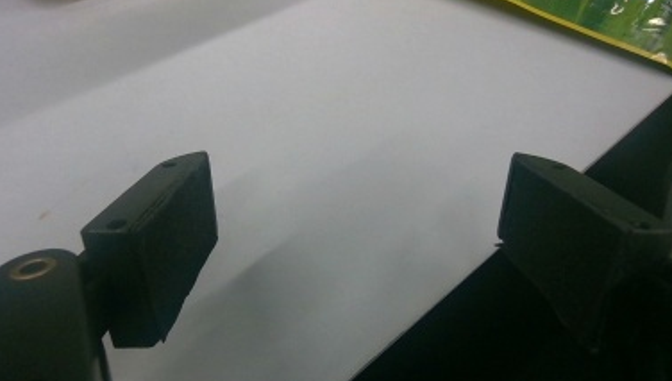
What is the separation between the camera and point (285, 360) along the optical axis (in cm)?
9.8

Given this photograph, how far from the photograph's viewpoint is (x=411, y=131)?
5.54 inches

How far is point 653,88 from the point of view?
0.16 m

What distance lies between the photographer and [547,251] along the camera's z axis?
0.274 ft

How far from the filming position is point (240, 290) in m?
0.11

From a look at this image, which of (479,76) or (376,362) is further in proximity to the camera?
(479,76)

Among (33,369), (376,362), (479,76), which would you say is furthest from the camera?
(479,76)

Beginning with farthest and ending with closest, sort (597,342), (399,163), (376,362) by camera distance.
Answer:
(399,163), (376,362), (597,342)

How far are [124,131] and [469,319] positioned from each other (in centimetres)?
12.7

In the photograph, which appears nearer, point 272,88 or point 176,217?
point 176,217

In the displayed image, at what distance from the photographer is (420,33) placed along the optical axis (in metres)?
0.17

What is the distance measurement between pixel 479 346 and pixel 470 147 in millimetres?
67

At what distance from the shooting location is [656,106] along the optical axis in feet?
0.51

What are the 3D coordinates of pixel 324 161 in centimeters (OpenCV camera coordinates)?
(-0.4, -1.0, 13.2)

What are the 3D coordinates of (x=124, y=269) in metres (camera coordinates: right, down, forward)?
(-0.037, 0.014, 0.067)

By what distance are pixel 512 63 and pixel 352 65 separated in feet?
0.22

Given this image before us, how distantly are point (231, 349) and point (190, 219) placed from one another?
37 millimetres

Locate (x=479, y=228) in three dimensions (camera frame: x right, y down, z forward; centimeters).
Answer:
(4.5, 1.2, 12.1)

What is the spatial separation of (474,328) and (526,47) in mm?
127

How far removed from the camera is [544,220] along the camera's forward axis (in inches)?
3.33

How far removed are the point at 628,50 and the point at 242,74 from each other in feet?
0.55

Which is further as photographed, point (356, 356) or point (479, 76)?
point (479, 76)

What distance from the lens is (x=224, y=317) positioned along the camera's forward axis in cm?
10.3
